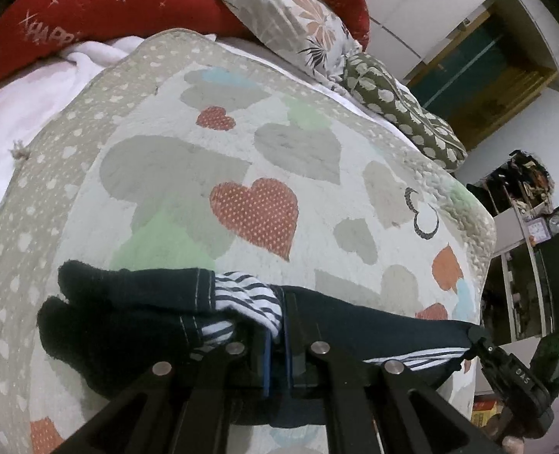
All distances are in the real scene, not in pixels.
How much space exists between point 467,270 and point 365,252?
0.319 m

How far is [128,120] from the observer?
0.199m

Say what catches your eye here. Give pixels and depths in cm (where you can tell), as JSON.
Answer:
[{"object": "white blanket", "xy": [6, 123]}, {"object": "heart-patterned quilt", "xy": [264, 161], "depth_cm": 25.9}]

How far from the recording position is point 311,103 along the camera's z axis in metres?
0.358

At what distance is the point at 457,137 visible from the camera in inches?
77.42

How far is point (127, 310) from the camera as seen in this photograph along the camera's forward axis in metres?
0.106

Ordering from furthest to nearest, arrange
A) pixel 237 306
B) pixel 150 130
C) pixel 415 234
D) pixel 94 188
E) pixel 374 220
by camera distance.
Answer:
pixel 415 234 > pixel 374 220 > pixel 150 130 > pixel 94 188 > pixel 237 306

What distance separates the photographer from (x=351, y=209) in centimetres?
28.8

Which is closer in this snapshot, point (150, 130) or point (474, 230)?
point (150, 130)

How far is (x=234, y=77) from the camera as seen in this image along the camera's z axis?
30.5 cm

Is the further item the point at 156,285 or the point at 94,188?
the point at 94,188

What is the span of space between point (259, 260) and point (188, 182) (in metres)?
0.098

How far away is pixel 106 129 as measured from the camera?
0.598 feet

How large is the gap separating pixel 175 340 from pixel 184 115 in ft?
0.773

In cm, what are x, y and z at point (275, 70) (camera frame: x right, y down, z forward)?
(-0.6, -29.4, 37.6)

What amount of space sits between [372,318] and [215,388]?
0.147m

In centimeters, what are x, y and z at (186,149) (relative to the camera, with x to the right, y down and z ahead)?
(-9.5, -8.0, 21.9)

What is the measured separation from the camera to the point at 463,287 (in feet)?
1.120
